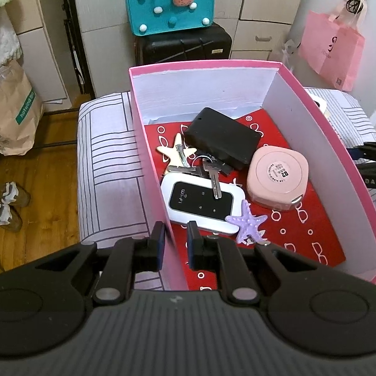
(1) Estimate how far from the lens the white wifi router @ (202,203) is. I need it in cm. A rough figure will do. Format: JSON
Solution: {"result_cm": 26}
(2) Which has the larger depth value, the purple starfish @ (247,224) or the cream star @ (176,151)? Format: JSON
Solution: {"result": "cream star"}
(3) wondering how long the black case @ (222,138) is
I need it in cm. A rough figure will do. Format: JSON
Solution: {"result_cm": 9}
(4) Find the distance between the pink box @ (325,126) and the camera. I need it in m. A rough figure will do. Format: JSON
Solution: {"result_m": 0.23}
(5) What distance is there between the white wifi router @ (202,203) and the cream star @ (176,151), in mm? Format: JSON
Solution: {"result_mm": 72}
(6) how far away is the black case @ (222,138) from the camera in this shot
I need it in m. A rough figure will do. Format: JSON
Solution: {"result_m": 0.29}
